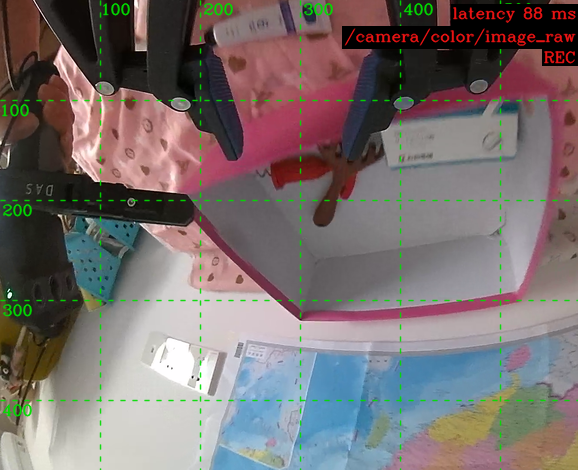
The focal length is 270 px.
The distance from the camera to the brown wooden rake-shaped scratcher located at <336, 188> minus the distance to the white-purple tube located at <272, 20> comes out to 12.4 cm.
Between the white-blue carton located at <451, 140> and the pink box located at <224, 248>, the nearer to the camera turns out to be the white-blue carton.
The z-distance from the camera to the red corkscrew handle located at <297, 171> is 26.8 cm.
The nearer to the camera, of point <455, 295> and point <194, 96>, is point <194, 96>.
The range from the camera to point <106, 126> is 28.7 cm.
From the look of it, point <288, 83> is 21.4 cm from the camera.
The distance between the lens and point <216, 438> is 32.3 cm.
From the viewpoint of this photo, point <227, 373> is 39.5 cm away.
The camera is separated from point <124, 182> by 39.4 cm.
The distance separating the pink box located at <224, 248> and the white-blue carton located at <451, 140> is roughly 23.1 cm.
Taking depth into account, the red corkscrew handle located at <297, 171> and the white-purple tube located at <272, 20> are 15.2 cm apart.
